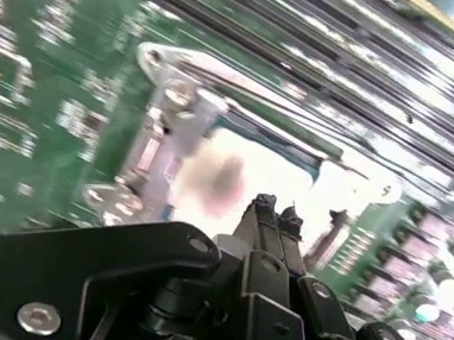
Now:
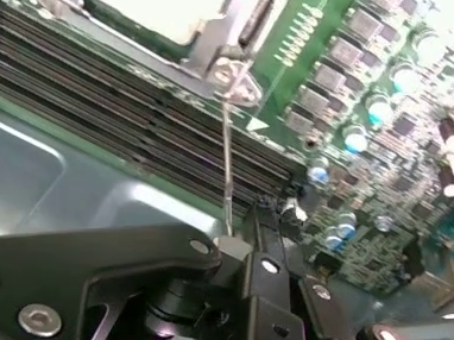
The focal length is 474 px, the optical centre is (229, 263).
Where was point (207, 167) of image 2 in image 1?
out of view
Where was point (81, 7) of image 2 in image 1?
hidden
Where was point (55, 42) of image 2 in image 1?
hidden
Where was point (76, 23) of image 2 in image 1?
hidden
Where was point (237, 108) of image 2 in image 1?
hidden
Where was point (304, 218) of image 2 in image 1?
out of view
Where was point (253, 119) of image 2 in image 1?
hidden
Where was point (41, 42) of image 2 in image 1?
hidden
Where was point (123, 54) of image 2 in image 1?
hidden
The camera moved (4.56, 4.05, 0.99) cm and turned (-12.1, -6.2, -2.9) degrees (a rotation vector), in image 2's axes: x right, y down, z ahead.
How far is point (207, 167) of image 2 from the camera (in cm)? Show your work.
In image 1: out of view, so can't triangulate
Depth ≈ 21.0 cm
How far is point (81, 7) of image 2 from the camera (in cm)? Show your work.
In image 1: hidden, so can't triangulate
Depth ≈ 16.6 cm
